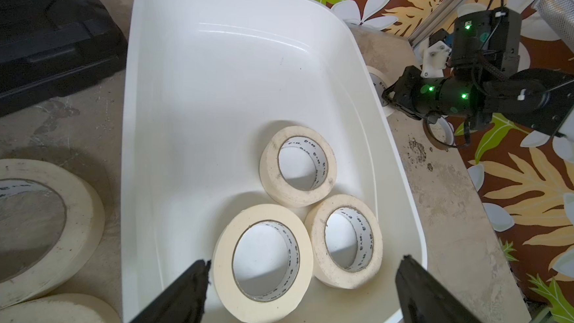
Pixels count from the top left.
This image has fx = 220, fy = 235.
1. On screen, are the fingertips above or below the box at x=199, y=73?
below
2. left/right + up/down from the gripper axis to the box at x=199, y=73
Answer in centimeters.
16.7 to the left, then 2.9 up
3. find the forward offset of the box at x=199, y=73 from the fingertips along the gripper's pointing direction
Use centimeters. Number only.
29.2
